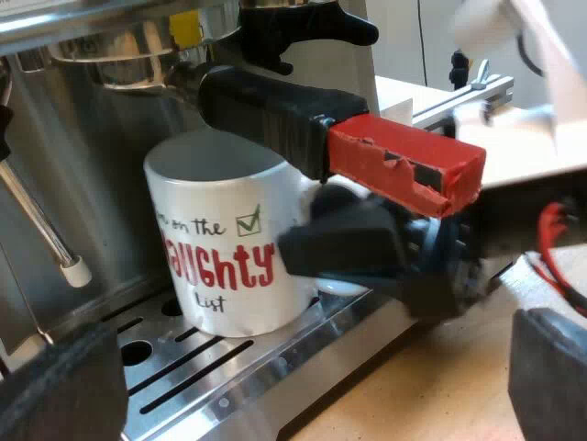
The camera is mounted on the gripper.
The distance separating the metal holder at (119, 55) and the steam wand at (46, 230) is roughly 13.2 cm.
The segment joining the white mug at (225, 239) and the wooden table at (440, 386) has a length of 15.9 cm.
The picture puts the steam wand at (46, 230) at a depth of 30.0 cm.
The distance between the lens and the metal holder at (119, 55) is 20.8 cm.
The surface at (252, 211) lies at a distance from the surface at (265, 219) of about 0.8 cm.
